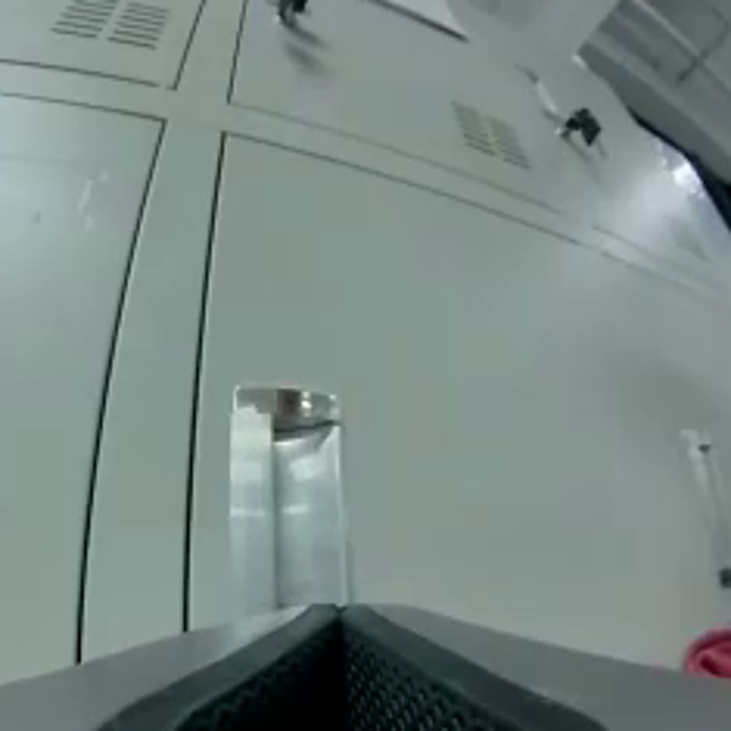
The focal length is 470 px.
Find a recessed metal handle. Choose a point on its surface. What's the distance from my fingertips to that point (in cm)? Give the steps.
Where the fingertips would meet: pixel (354, 590), depth ≈ 11.0 cm
Recessed metal handle: pixel (284, 489), depth ≈ 16.0 cm
Ahead = object depth - fingertip depth = 16.0 - 11.0 = 5.0 cm
Right of the fingertips ≈ -2.1 cm
Down from the fingertips ≈ -1.3 cm
Distance = sqrt(ahead^2 + right^2 + down^2) = sqrt(5.0^2 + (-2.1)^2 + (-1.3)^2) = 5.6 cm
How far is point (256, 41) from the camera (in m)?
0.285
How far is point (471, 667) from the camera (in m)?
0.075
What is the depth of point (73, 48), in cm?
22.0
